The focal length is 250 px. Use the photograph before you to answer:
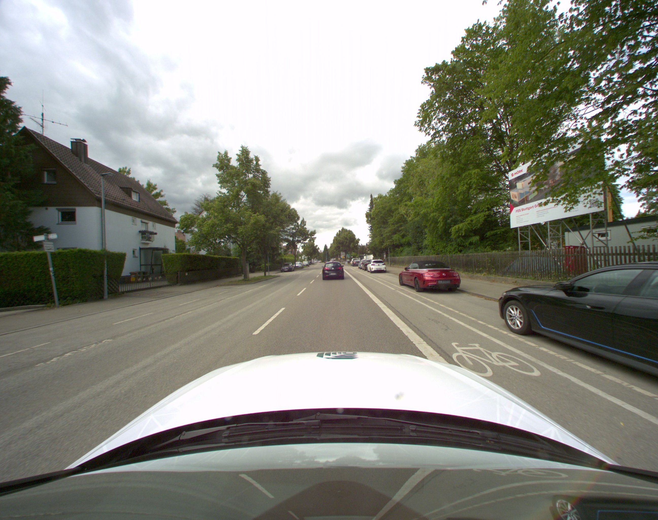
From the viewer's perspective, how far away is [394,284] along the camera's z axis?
48.0ft

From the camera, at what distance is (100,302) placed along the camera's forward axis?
11.3 meters

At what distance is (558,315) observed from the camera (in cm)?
403

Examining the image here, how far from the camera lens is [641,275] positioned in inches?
121

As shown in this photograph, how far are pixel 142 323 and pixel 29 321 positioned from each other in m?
4.45

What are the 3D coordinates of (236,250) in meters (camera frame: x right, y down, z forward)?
(-14.52, -1.16, 37.00)

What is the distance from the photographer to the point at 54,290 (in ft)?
32.6

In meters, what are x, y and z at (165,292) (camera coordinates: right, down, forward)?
(-9.96, 2.01, 14.62)

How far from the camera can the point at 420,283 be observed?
10.9m

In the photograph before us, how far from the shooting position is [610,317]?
3244 millimetres

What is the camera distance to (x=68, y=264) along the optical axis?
10.9m

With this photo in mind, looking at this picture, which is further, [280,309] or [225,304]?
[225,304]

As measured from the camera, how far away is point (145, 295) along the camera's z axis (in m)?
13.3

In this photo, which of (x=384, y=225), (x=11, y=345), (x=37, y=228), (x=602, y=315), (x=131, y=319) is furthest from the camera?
(x=384, y=225)

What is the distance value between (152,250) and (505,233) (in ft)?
92.0

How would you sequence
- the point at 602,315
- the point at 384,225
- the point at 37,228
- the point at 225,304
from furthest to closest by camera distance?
the point at 384,225
the point at 37,228
the point at 225,304
the point at 602,315

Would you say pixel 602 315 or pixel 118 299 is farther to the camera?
pixel 118 299

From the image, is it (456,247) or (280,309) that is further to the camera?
(456,247)

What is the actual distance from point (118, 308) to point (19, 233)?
1188 centimetres

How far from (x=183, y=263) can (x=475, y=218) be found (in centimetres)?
2066

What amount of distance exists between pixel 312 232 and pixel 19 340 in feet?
144

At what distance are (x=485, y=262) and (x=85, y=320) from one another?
57.9 ft

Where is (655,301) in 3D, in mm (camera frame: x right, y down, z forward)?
(3707, 484, 2839)
